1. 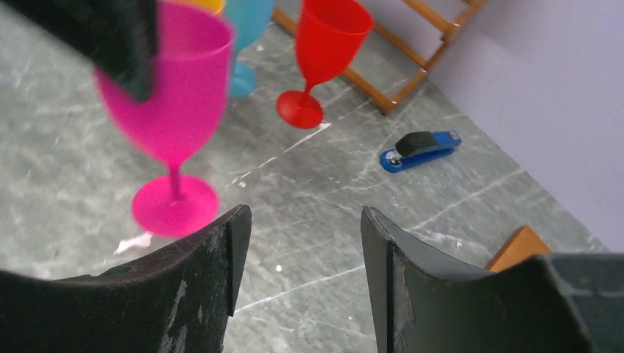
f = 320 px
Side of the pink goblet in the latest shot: left.
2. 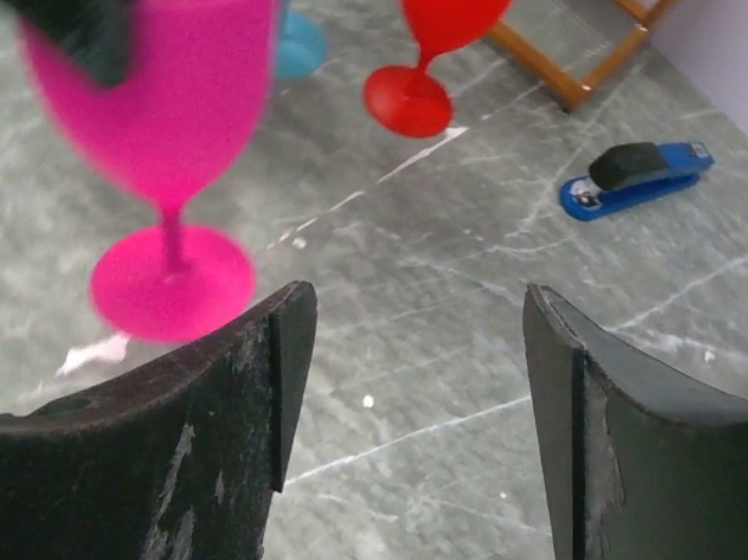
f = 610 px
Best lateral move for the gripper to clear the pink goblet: right.
